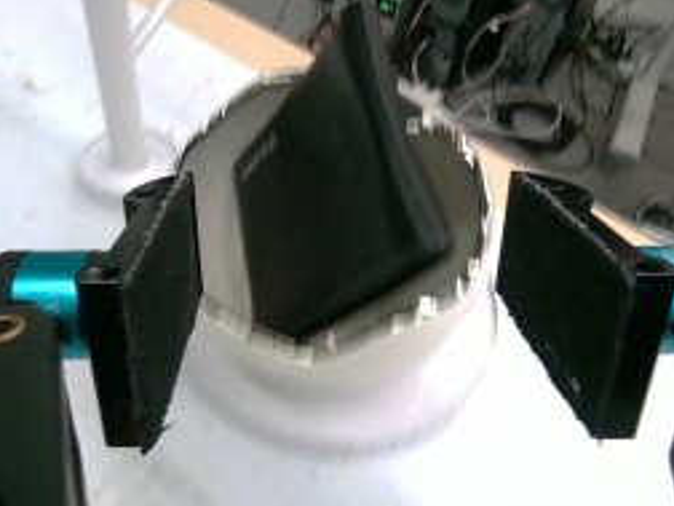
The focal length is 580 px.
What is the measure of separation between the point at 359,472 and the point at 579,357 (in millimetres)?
180

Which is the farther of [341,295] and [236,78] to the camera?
[236,78]

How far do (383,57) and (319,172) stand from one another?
1.82 inches

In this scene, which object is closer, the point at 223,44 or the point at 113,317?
the point at 113,317

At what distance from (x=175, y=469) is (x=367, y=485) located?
0.263 feet

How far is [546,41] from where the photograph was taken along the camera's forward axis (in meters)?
1.544

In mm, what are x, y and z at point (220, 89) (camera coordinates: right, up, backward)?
(-82, 115, -404)

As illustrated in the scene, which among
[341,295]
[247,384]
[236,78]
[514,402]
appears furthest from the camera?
[236,78]

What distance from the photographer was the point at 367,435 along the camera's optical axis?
0.245 metres

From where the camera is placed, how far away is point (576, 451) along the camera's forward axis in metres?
0.270

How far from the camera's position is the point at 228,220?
269mm

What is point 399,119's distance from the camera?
189 mm

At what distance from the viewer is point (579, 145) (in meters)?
1.516

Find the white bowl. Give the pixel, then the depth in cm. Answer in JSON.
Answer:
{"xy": [367, 362], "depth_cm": 20.6}

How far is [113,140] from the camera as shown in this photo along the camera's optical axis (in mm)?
314

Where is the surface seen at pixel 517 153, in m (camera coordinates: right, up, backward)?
(0.441, 0.244, -1.453)

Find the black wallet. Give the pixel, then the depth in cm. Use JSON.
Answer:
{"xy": [335, 191], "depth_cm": 20.6}

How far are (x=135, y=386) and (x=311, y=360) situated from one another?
127 mm

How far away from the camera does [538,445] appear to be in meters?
0.269
